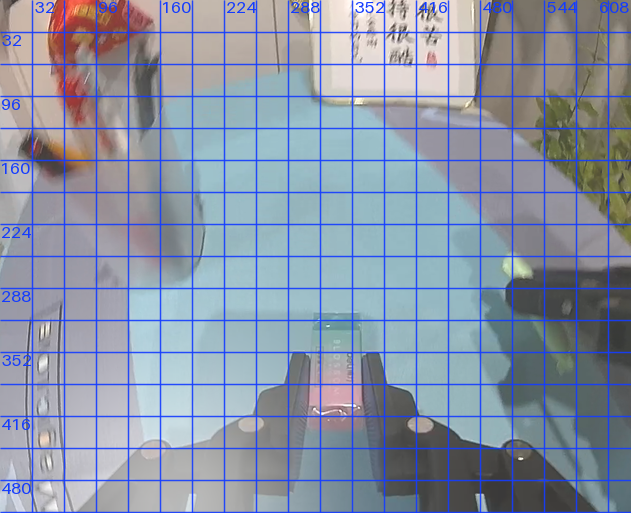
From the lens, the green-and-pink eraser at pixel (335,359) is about 4.5 inches away.
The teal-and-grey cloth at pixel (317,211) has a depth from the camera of 8.8 inches.
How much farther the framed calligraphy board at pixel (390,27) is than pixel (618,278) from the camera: 7.6 inches.
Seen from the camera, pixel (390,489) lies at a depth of 2.3 inches.
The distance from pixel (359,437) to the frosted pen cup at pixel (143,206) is 6.0 inches.
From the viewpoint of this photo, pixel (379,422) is 2.9 inches away.
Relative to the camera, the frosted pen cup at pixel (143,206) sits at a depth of 5.8 inches.
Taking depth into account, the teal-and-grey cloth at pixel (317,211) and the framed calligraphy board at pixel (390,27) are 9.8 inches apart.
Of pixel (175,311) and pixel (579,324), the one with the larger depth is pixel (175,311).
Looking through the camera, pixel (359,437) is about 5.1 inches away.
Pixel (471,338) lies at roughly 6.2 inches from the camera.
